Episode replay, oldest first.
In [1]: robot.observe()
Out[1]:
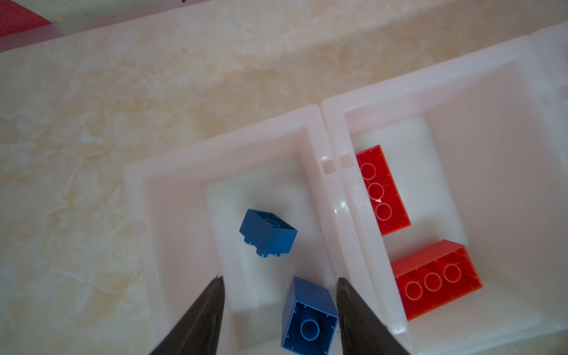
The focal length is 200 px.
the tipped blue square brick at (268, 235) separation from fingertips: 2.1 inches
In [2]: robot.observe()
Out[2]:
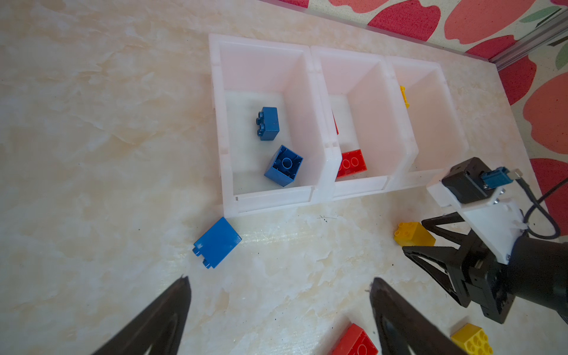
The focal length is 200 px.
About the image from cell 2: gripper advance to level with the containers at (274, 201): 5.2 inches
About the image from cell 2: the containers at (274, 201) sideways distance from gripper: left 0.2 inches
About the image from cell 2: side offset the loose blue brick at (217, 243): left 2.5 inches
